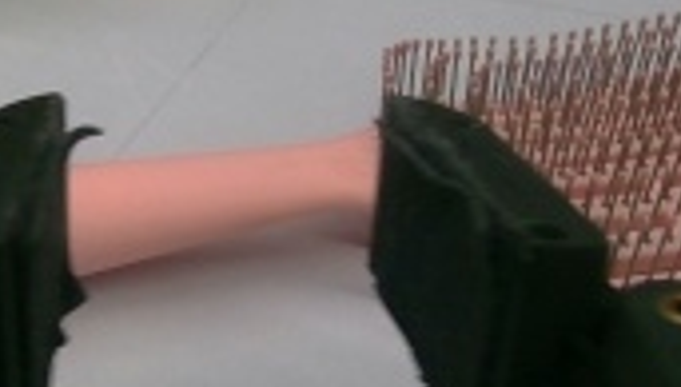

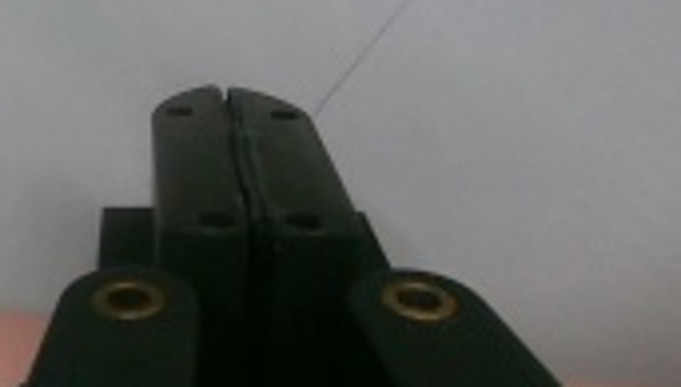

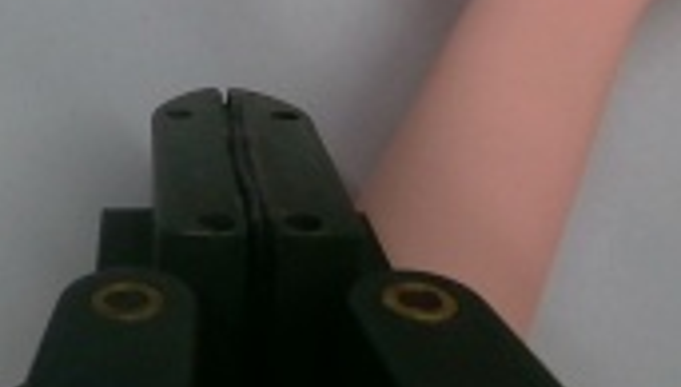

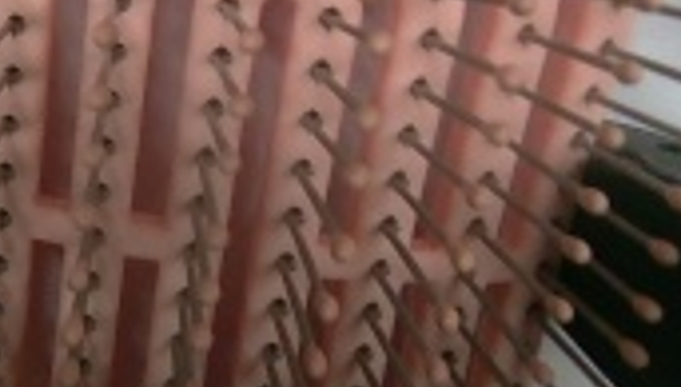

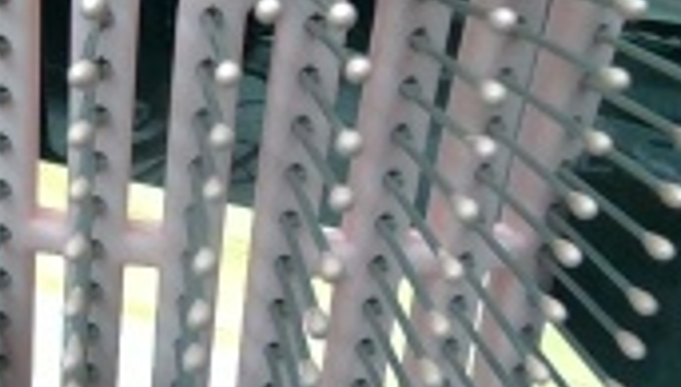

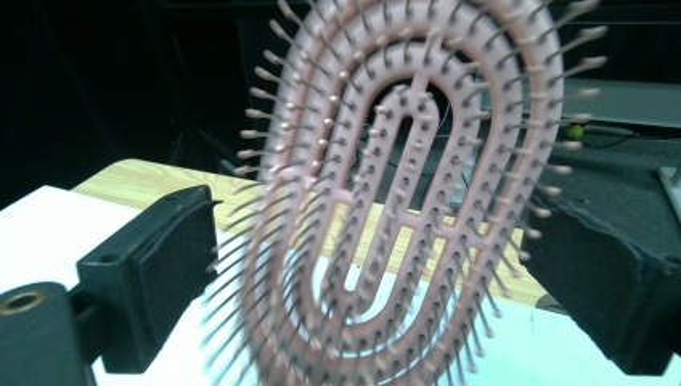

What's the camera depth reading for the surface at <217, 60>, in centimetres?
123.6 cm from the camera.
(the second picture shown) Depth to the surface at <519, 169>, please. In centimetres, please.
That's 14.0 cm.
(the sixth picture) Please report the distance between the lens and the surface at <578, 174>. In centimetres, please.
151.8 cm from the camera.
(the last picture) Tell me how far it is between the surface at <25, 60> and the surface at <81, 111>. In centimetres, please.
Around 18.5 cm, point to point.
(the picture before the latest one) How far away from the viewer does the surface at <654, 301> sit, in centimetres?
Around 9.0 cm.
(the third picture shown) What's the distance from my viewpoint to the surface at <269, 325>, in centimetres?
7.7 cm or so.
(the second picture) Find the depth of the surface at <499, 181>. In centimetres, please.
I'd say 13.8 cm.
